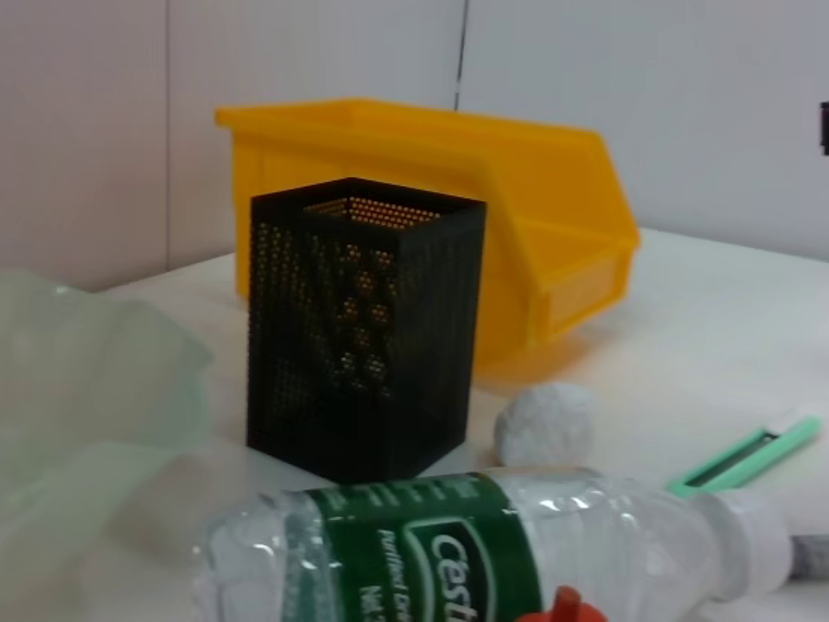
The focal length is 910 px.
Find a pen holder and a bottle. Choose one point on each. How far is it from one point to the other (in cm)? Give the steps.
Pen holder: pixel (364, 269), depth ≈ 33.3 cm
Bottle: pixel (467, 547), depth ≈ 22.7 cm
Difference in the image plane ≈ 7.3 cm
Depth difference = 33.3 − 22.7 = 10.6 cm
Distance = √(difference in the image plane² + depth difference²) = √(7.3² + 10.6²) = 12.9 cm
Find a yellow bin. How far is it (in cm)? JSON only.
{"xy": [560, 227], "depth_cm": 55.1}
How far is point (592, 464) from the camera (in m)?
0.395
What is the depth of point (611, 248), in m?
0.514
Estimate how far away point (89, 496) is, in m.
0.277
